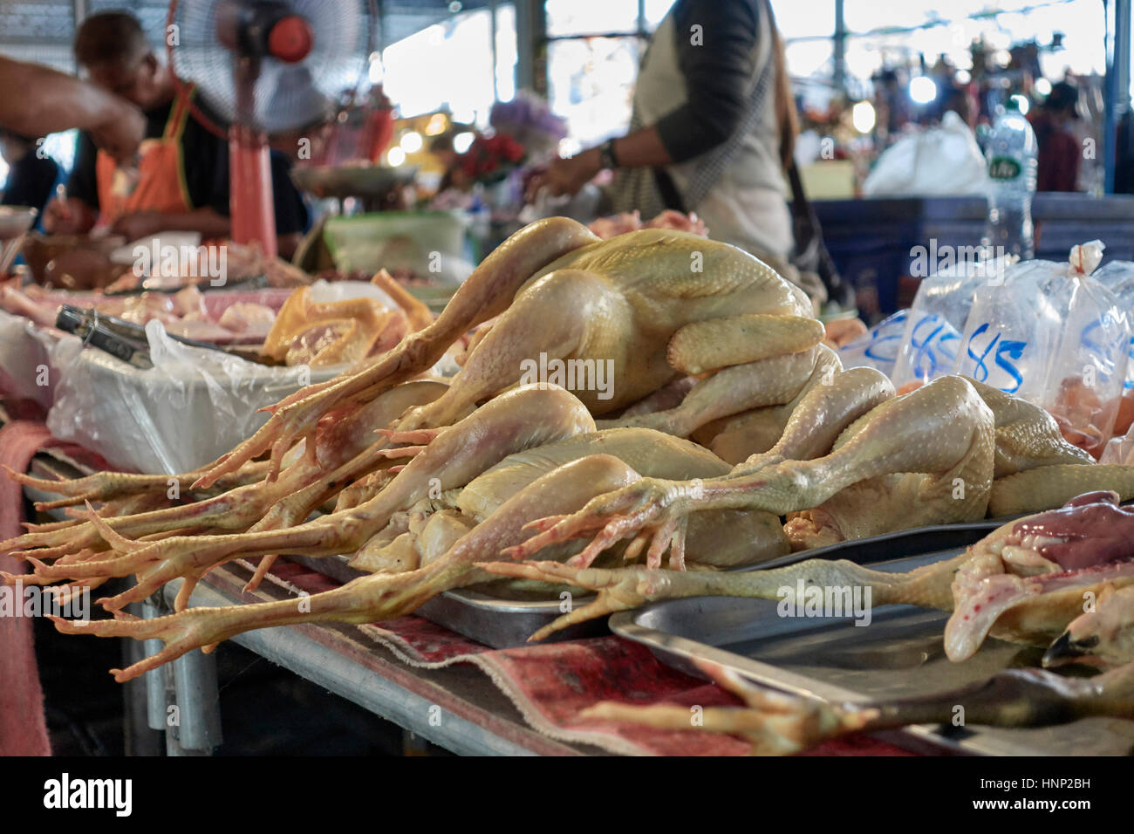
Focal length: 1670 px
the plucked chicken carcass located at [562, 323] observed depth:
1.016 metres.
the point at [286, 345] depth:
1.368 metres.
camera-to-point at [183, 449] distance:
1.216 metres.
camera range to the metal serving tray located at [537, 611]:
0.857 metres.
range the metal serving tray located at [537, 611] to the plucked chicken carcass located at [562, 323]:
0.224 metres.
camera-to-point at [918, 509] distance:
1.012 metres.
